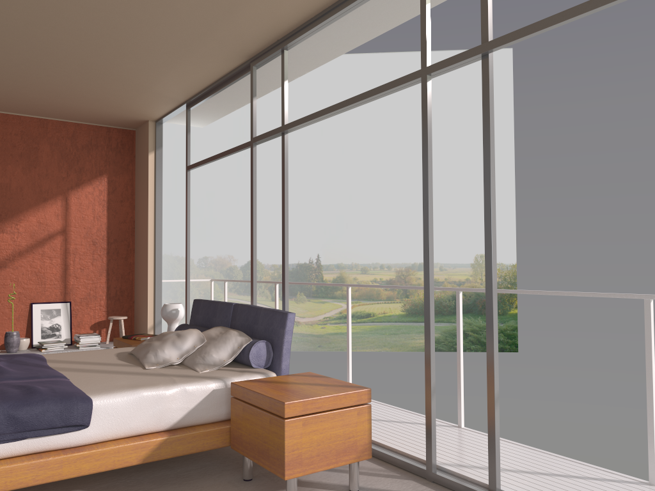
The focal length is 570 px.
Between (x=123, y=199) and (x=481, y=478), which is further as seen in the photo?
(x=123, y=199)

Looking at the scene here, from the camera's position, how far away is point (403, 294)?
2378 cm

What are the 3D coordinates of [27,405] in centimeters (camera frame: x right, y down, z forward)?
(-149, 79, 281)

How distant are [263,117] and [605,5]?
22861 mm

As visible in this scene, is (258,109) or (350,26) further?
(258,109)

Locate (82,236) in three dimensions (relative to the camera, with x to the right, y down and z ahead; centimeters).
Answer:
(-319, -11, 739)

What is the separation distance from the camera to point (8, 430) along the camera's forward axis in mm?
2746

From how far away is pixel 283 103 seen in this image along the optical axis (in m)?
4.80

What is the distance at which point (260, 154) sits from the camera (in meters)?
24.5

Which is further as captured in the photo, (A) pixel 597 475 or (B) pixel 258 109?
(B) pixel 258 109

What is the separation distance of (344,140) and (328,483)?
21.8 metres

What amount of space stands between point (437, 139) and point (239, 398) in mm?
21931

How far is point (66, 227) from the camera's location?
7.28m

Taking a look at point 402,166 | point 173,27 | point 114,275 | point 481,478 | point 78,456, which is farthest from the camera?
point 402,166

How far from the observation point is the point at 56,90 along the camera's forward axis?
6.10 m

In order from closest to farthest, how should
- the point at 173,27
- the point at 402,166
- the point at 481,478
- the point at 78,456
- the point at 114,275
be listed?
the point at 78,456
the point at 481,478
the point at 173,27
the point at 114,275
the point at 402,166

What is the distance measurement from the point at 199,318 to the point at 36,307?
3.23 metres

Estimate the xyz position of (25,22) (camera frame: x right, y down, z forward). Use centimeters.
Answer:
(-235, -173, 441)

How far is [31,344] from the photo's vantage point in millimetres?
6908

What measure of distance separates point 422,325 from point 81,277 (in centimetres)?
1804

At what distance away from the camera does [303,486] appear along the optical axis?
3.22 meters

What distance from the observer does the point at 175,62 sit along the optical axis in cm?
528

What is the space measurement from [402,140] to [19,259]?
62.3 ft
